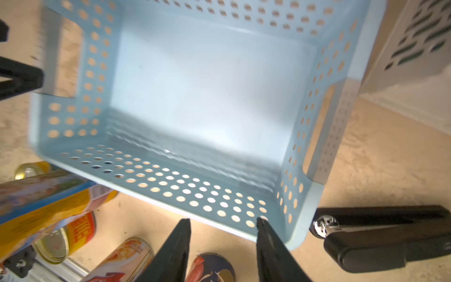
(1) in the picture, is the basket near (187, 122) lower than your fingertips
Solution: No.
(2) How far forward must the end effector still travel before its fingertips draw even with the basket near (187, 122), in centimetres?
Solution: 15
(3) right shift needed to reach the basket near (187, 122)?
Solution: No.
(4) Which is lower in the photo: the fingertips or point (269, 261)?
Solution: Point (269, 261).
